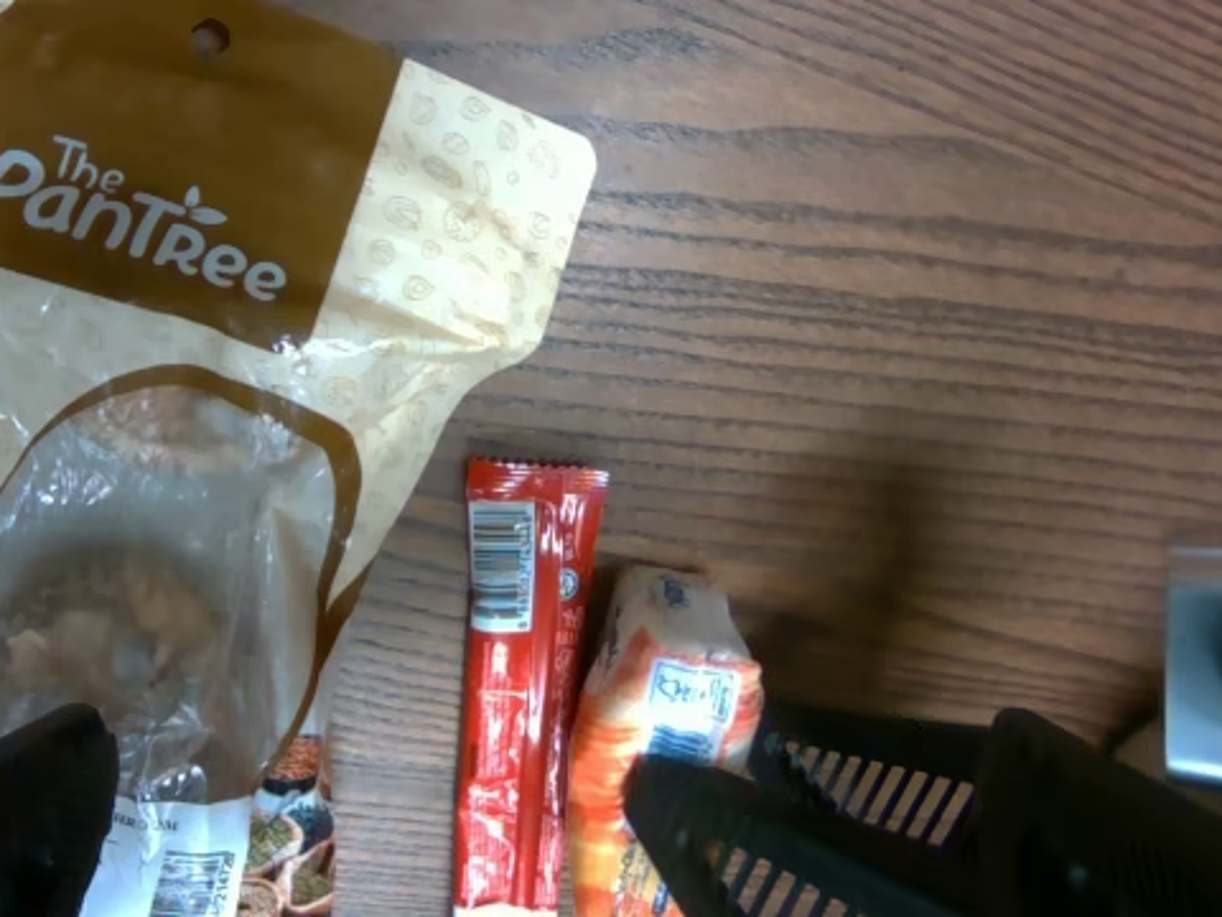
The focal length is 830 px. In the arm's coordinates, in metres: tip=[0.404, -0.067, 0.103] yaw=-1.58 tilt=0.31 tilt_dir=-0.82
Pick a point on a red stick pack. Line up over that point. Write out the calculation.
Red stick pack: at (530, 500)
Spot straight below the gripper: (427, 492)
Gap right in the image ~ 0.023 m
Gap up in the image ~ -0.001 m
Image right, in the arm's axes = (cos(yaw), sin(yaw)) = (cos(-1.58), sin(-1.58)) = (-0.009, -1.000)
Image up, in the arm's axes = (-sin(yaw), cos(yaw)) = (1.000, -0.009)
Move = gap right * image right + gap up * image up = 0.023 * (-0.009, -1.000) + (-0.001) * (1.000, -0.009) = (-0.001, -0.023) m
Goal = tip + move = (0.404, -0.067) + (-0.001, -0.023) = (0.403, -0.090) m
Distance to move = sqrt((-0.001)**2 + (-0.023)**2) = 0.023 m
Lined up before moving (within 0.02 m)? 0.023 >= 0.02, so no
